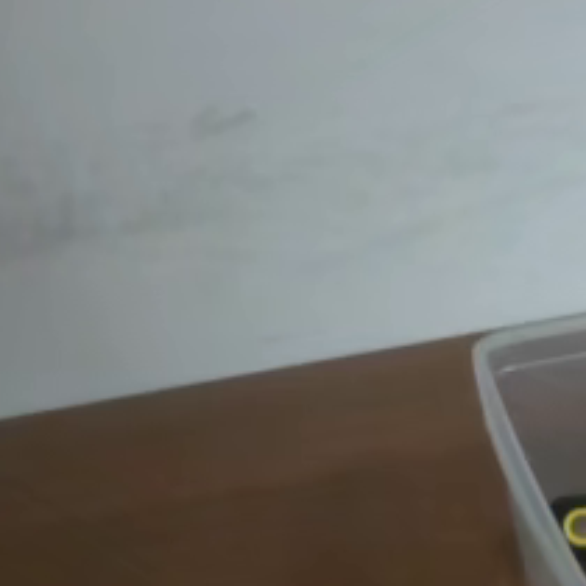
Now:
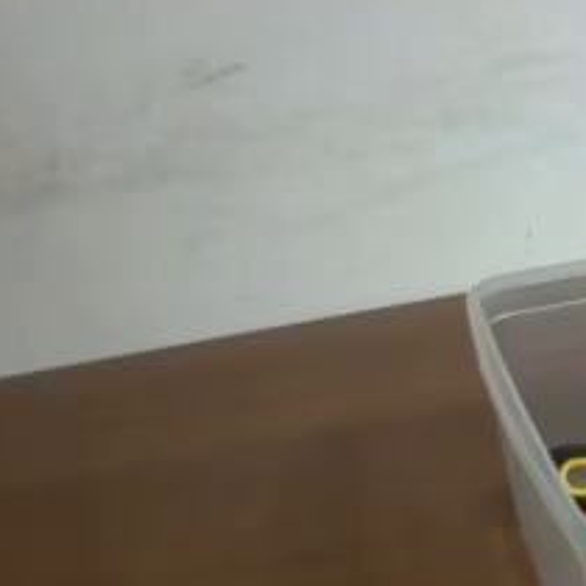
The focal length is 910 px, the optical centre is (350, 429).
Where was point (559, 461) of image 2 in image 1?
[561, 514]
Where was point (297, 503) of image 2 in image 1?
[306, 547]
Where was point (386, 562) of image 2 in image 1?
out of view
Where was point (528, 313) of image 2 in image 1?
[533, 366]
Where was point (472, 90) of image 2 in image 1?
[478, 138]
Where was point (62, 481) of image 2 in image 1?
[75, 522]
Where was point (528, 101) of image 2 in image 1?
[533, 149]
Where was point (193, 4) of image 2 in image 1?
[206, 55]
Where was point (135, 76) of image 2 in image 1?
[148, 125]
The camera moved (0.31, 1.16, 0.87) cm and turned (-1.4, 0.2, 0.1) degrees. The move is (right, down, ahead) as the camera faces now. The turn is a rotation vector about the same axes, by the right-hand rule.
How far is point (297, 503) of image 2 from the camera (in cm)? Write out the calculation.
Same point in image 1: (306, 547)
Lens distortion: small
Corrected for the turn = (306, 547) rotated by (1.4, -0.2, -0.1) degrees = (303, 525)
Disparity in y = 525 − 503 = 22 px
Pixels from centre = 525 − 429 = 96 px
Depth = (focal length × move down − pixels from centre × move ahead) / disparity = (910 × 1.16 − 96 × 0.87) / 22 = (1055.6 − 83.52) / 22 = 972.08 / 22 = 44.2 cm
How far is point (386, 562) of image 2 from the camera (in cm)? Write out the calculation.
Same point in image 1: out of view, so can't triangulate
Estimated depth ≈ 39.2 cm
